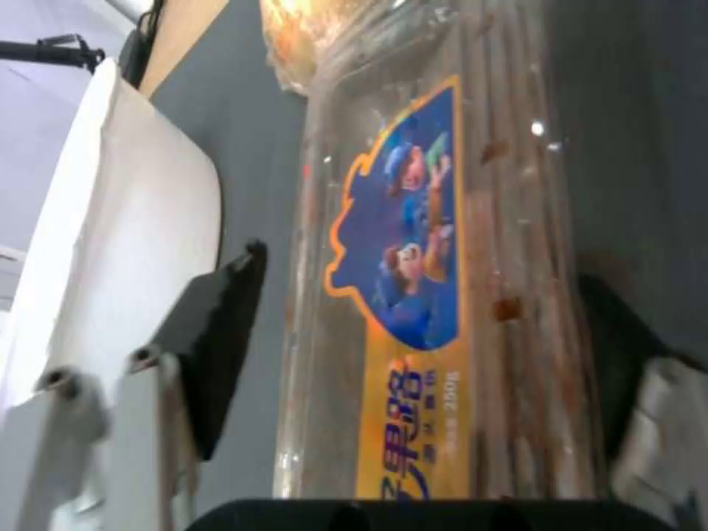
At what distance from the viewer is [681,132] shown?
0.348 ft

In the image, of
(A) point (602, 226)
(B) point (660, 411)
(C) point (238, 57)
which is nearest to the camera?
(B) point (660, 411)

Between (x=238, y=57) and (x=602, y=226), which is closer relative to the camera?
(x=602, y=226)

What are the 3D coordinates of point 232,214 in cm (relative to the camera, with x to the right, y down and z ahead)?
(-9.4, -2.9, 27.2)

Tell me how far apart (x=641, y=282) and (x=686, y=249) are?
0.039ft

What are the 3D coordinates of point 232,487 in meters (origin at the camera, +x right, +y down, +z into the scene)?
(-0.071, 0.096, 0.206)

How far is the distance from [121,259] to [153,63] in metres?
0.510

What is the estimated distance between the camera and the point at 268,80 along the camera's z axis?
280mm

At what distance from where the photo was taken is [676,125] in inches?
4.22

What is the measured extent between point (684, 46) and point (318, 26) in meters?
0.151

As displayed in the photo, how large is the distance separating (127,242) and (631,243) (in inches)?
9.55

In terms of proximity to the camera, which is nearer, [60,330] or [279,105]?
[60,330]

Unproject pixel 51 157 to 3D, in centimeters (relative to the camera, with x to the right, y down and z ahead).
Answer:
(-77.1, -20.6, 90.2)

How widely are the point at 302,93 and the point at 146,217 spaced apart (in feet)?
0.373

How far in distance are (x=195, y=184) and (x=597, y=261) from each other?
9.98 inches

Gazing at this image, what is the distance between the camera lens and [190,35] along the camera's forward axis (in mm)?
480

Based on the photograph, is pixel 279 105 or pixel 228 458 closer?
pixel 228 458

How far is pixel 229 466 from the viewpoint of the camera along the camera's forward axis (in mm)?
212

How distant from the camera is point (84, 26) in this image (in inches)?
30.55

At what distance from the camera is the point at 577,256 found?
117 millimetres

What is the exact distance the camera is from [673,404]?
75mm

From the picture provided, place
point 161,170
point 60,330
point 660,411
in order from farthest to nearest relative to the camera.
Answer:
point 161,170
point 60,330
point 660,411

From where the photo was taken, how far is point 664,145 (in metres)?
0.108
